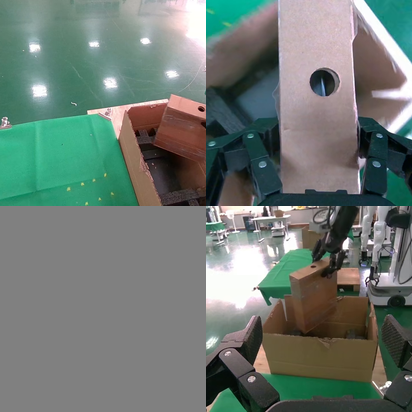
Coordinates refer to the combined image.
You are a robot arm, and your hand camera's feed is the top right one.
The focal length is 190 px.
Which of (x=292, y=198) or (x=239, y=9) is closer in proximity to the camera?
(x=292, y=198)

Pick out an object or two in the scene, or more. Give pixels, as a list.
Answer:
- box [318,108]

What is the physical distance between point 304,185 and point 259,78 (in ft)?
1.15

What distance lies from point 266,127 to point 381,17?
51.0cm

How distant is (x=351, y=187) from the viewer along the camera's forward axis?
119 millimetres

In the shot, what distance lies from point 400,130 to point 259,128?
0.52m

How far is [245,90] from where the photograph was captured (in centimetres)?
42.6

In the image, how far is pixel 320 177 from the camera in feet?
0.39

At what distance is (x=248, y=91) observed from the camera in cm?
42.8

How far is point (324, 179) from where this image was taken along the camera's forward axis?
11.9cm

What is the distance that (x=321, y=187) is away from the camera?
0.12 metres

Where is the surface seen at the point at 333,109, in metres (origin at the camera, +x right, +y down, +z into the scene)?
(0.016, 0.004, 0.121)

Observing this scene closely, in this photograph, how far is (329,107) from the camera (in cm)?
12.1

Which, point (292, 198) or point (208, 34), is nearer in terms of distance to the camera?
point (292, 198)

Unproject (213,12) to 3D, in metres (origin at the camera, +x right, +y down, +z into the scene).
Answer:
(-0.224, -0.213, 0.435)

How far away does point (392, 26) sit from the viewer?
1.690 ft
